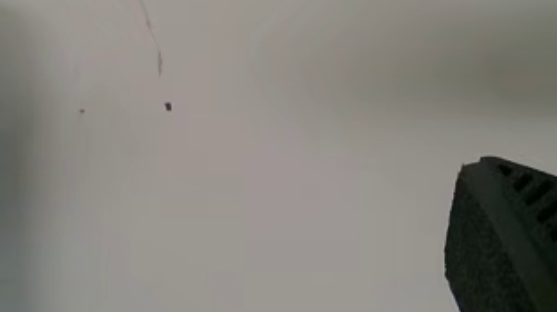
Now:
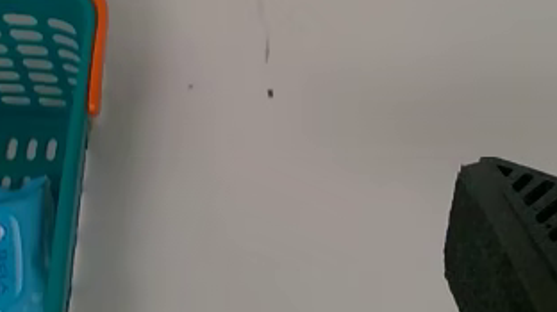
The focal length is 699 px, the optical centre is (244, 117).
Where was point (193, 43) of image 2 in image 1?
[79, 64]
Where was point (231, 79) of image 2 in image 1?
[123, 97]
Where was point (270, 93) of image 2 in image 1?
[168, 106]
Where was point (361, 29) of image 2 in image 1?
[254, 25]
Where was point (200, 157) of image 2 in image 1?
[100, 185]
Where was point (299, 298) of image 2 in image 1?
out of view
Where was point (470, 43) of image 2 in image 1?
[367, 24]
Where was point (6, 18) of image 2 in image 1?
out of view
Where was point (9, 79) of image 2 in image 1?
out of view
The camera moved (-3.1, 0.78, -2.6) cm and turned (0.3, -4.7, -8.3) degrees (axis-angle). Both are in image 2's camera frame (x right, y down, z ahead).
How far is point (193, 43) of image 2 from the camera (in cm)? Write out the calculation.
Match in image 1: (79, 64)
Lens distortion: small
With the camera's turn undone = (79, 64) rotated by (-0.3, 4.7, 8.3) degrees = (147, 50)
Parallax in x = 147 - 193 = -46 px
Pixels from centre = 147 - 244 = -97 px
Depth = (focal length * move right - pixels from centre * move ahead) / parallax = (699 * (-3.1) - (-97) * (-2.6)) / (-46) = (-2166.9 - 252.2) / (-46) = -2419.1 / (-46) = 52.6 cm
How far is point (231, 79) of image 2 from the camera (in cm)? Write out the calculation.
Match in image 1: (123, 97)
Lens distortion: small
With the camera's turn undone = (123, 97) rotated by (-0.3, 4.7, 8.3) degrees = (185, 88)
Parallax in x = 185 - 231 = -46 px
Pixels from centre = 185 - 244 = -59 px
Depth = (focal length * move right - pixels from centre * move ahead) / parallax = (699 * (-3.1) - (-59) * (-2.6)) / (-46) = (-2166.9 - 153.4) / (-46) = -2320.3 / (-46) = 50.4 cm
